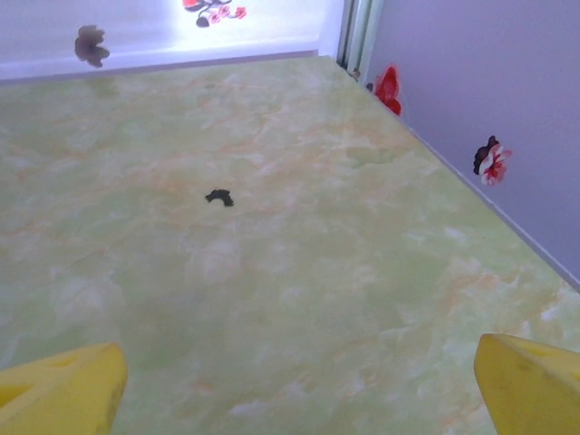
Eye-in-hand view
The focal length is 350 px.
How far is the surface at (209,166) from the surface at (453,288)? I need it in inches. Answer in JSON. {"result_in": 7.6}
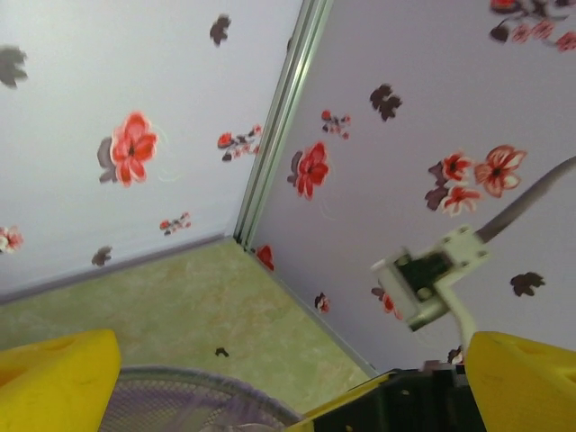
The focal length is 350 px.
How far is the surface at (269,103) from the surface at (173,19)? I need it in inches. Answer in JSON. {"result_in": 9.6}
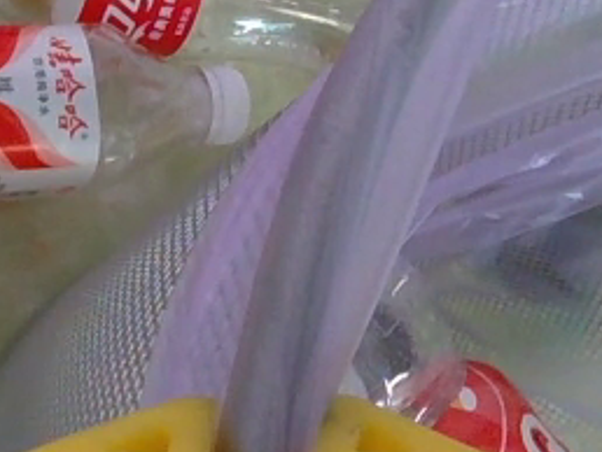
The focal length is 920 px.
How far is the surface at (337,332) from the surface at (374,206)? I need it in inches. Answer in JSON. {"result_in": 0.5}
